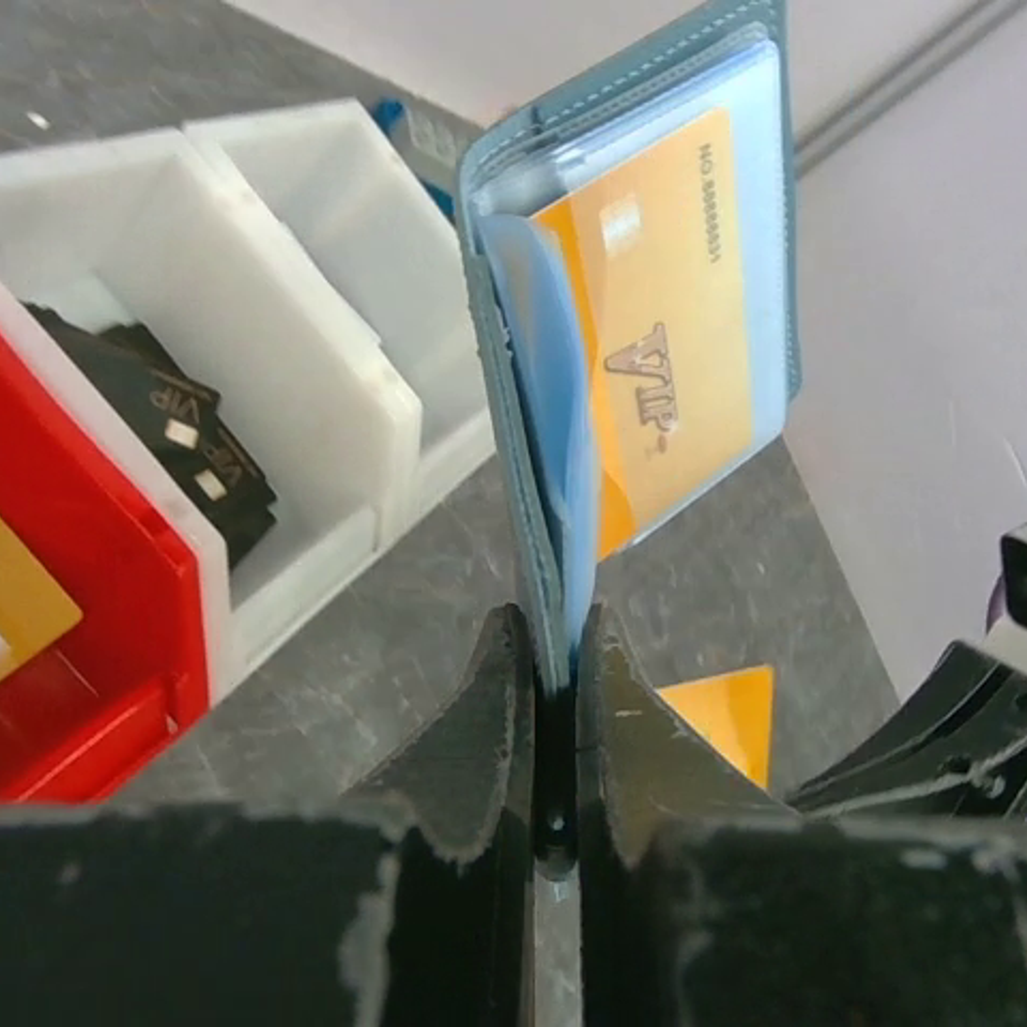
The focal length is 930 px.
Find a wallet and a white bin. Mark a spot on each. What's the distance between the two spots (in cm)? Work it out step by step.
Wallet: at (623, 182), depth ≈ 15.3 cm
White bin: at (101, 230), depth ≈ 35.5 cm
Difference across the image ≈ 19.9 cm
Depth difference = 35.5 − 15.3 = 20.2 cm
Total distance = √(difference across the image² + depth difference²) = √(19.9² + 20.2²) = 28.4 cm
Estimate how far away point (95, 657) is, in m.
0.301
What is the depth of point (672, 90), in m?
0.149
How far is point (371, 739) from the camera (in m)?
0.386
